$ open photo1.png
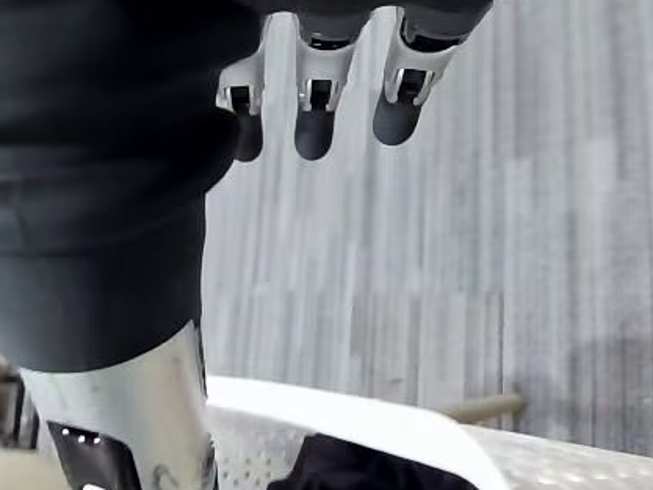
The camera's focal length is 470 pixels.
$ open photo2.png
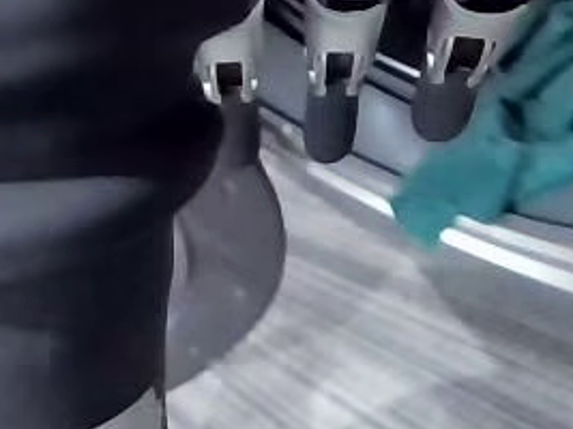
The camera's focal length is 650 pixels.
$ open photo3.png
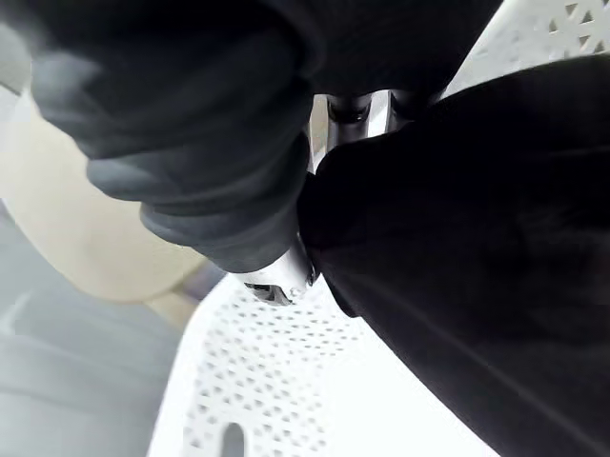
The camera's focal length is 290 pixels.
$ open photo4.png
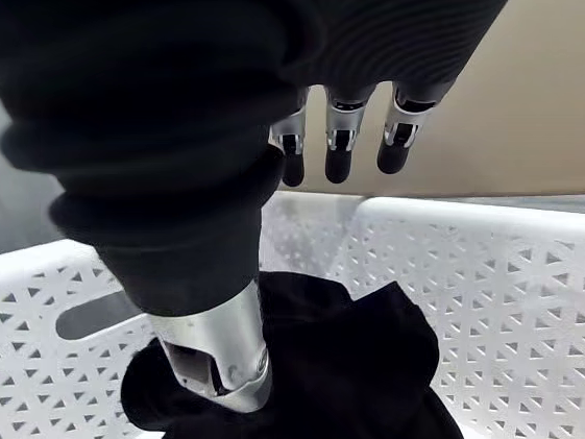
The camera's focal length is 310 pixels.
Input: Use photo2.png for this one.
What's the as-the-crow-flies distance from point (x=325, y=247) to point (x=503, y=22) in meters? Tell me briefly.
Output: My estimate is 0.746 m.
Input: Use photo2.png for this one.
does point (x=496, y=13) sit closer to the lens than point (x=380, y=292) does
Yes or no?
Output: Yes
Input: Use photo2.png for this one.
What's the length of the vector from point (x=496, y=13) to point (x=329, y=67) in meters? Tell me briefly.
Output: Roughly 0.045 m.
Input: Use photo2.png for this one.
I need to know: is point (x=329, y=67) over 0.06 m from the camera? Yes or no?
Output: Yes
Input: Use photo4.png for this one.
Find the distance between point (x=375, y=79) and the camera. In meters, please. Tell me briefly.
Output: Approximately 0.061 m.
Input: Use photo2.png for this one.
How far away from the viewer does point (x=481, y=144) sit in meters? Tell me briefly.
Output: Somewhere near 0.370 m.
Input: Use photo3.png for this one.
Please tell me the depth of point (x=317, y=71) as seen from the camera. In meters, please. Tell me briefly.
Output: Roughly 0.064 m.
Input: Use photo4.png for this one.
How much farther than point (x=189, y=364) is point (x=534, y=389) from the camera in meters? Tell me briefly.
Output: 0.113 m behind.
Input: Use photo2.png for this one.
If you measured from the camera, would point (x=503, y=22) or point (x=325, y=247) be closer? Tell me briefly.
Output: Point (x=503, y=22) is in front.
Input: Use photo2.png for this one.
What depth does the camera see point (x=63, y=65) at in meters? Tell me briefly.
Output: Looks like 0.042 m.
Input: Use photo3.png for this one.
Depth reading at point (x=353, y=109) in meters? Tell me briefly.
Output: 0.106 m.
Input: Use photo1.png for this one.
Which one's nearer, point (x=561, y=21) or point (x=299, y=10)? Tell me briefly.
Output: Point (x=299, y=10), I think.
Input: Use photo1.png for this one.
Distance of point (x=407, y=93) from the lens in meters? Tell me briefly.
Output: Roughly 0.161 m.
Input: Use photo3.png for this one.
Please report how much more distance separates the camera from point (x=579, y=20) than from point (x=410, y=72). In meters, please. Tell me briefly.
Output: 0.044 m, approximately.
